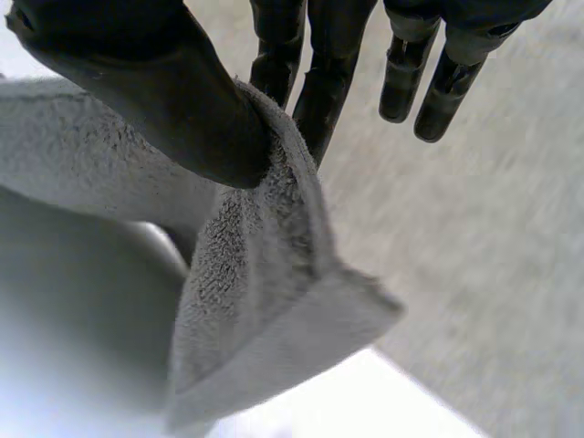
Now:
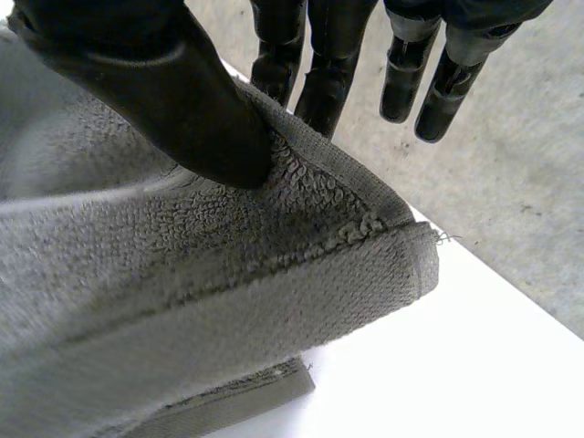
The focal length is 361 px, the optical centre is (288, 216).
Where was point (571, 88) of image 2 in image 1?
[469, 226]
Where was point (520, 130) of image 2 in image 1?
[436, 260]
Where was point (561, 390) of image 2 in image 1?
out of view
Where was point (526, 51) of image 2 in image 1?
[429, 195]
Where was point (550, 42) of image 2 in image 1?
[446, 189]
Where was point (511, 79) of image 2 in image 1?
[421, 217]
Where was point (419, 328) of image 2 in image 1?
out of view
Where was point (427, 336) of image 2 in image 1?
out of view
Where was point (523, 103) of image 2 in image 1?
[434, 237]
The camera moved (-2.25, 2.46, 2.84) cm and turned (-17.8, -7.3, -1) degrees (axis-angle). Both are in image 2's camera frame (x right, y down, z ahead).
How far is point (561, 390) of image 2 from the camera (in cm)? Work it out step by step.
Match in image 1: out of view, so can't triangulate
Depth by eye ≈ 43.5 cm
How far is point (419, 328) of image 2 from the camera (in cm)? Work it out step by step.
Match in image 1: out of view, so can't triangulate
Depth by eye ≈ 42.3 cm
